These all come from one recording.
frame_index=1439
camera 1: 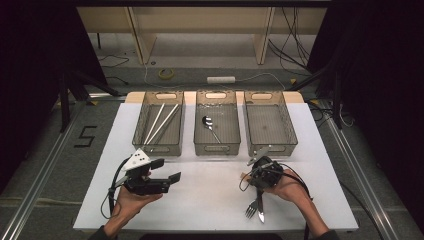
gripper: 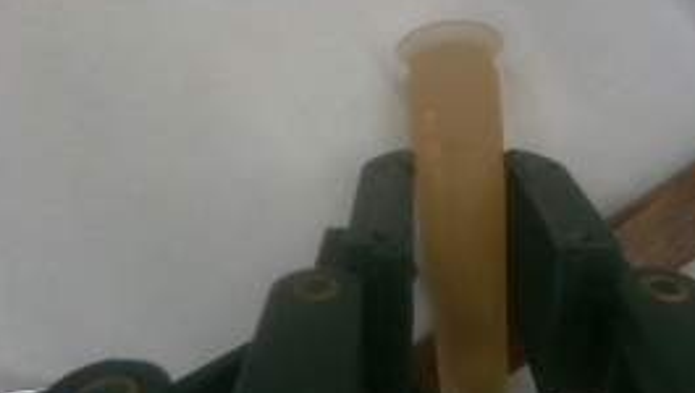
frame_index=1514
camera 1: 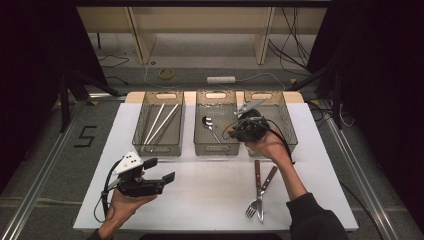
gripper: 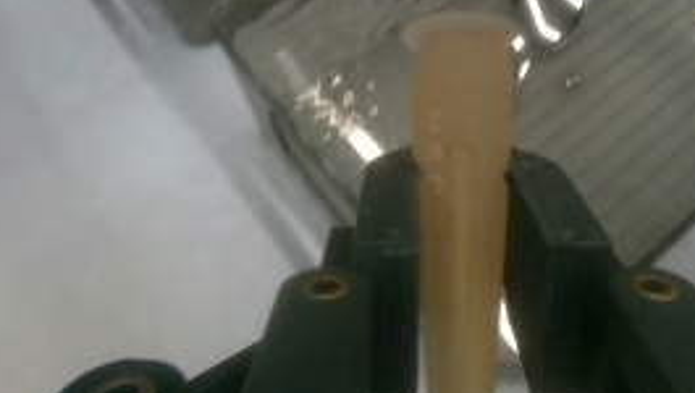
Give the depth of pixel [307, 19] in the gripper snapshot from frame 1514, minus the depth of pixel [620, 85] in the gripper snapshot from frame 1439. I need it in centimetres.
11.1
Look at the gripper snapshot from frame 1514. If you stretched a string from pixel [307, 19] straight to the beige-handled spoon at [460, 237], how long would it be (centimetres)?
16.9
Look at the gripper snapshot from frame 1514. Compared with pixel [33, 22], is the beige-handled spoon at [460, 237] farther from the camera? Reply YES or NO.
NO
